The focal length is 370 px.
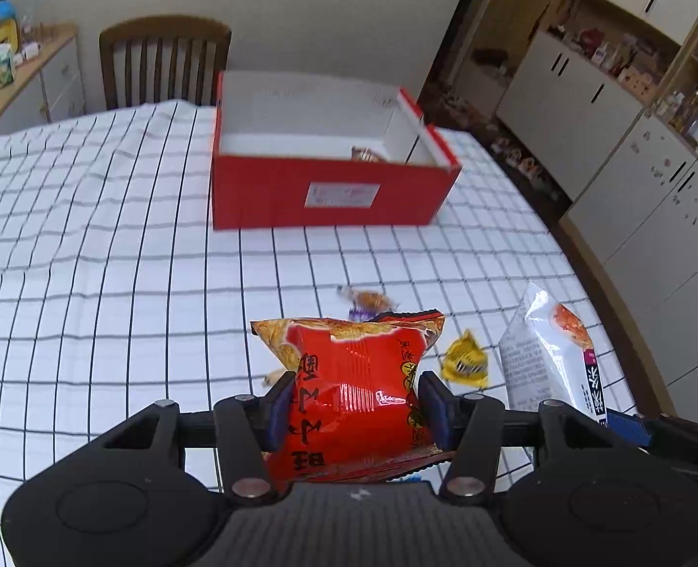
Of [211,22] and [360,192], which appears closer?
[360,192]

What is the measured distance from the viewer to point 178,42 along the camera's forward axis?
33.72 inches

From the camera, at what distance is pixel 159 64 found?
2.944ft

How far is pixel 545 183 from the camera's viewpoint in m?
2.15

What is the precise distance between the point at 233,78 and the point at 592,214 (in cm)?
207.4

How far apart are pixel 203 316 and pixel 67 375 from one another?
0.15 meters

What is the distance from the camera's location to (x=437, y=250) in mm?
462

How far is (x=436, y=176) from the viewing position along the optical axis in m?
0.40

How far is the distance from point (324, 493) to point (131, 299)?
334mm

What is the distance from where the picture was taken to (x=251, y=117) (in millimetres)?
485

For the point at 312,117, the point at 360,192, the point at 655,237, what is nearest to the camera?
the point at 360,192

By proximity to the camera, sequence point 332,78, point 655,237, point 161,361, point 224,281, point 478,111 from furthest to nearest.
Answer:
point 478,111 > point 655,237 > point 332,78 > point 224,281 > point 161,361

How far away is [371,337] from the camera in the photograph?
13.6 cm

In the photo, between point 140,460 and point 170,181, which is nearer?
point 140,460

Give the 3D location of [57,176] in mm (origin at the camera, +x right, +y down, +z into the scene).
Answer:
(-410, -153, 376)

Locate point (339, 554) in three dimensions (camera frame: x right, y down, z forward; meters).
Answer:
(-0.002, 0.040, 0.043)

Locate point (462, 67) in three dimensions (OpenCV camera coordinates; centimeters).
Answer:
(94.7, -184.7, 260.9)

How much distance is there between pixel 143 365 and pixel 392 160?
45.9cm

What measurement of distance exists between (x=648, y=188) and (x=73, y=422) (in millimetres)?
2217

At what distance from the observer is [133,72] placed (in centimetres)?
88.7

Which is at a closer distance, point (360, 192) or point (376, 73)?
point (360, 192)

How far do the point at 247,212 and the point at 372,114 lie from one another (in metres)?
0.29

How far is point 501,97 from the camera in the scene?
2291 mm
